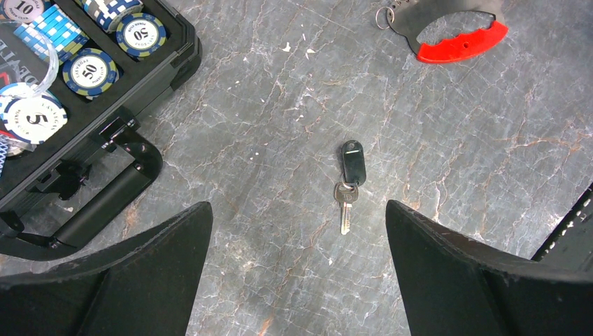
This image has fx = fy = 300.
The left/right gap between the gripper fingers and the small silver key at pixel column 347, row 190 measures 5.0 centimetres to the right.
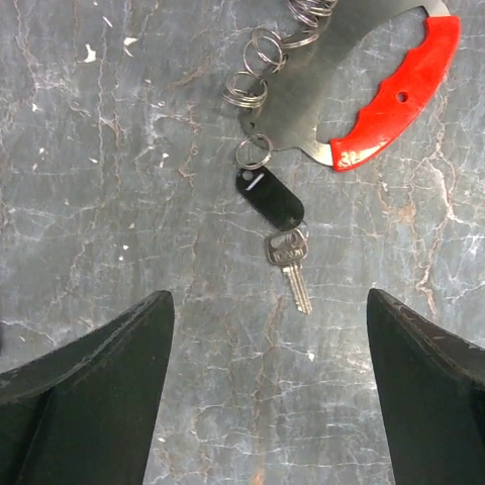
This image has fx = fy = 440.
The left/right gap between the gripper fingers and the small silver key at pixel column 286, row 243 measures 1.0 centimetres to the right.
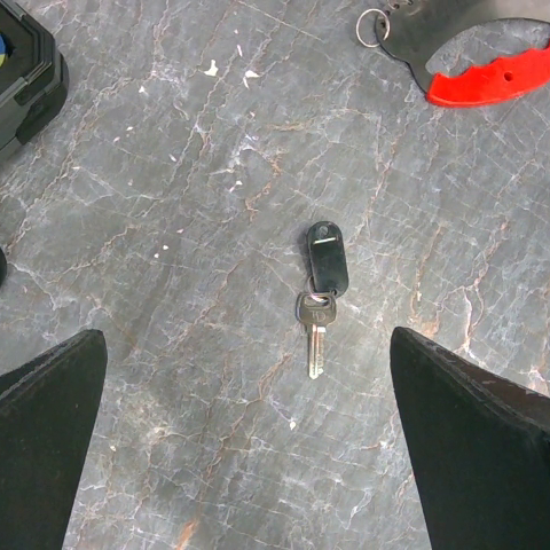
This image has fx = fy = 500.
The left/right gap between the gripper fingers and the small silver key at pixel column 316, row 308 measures 4.3 centimetres to the right.
